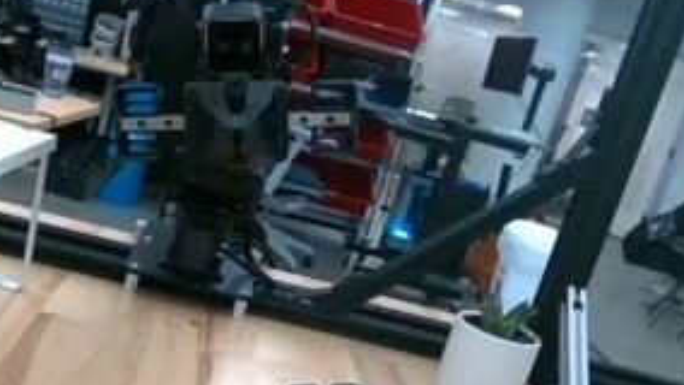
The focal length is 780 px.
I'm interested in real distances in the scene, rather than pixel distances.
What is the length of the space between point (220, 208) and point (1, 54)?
1.954 m

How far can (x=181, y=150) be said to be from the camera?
606mm

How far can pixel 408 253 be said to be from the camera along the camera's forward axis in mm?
810

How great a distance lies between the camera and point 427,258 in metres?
0.809

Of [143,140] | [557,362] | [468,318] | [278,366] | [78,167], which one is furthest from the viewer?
[78,167]

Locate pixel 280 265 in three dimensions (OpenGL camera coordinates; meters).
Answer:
(-0.067, -0.079, -0.826)

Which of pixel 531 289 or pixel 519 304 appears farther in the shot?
pixel 531 289

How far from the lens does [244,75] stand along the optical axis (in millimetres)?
605

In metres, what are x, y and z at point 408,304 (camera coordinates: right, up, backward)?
(0.069, -0.121, -0.838)

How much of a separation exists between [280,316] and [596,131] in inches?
13.92

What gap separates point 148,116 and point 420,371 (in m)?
0.356

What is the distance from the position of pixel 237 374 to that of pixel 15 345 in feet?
0.570

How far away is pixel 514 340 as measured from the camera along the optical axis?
2.319ft

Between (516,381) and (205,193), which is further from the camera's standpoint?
(205,193)

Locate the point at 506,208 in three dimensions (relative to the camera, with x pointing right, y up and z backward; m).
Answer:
(0.162, -0.018, -0.808)

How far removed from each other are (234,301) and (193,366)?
15.6 centimetres

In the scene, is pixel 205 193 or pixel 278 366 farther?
pixel 205 193

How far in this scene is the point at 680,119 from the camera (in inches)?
162.02

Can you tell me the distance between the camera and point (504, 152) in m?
3.804

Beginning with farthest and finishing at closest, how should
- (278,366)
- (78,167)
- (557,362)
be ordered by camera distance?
(78,167) > (557,362) > (278,366)

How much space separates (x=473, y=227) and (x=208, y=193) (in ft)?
0.888

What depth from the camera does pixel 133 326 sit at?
64.4cm

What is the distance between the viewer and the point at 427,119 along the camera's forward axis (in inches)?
146.83
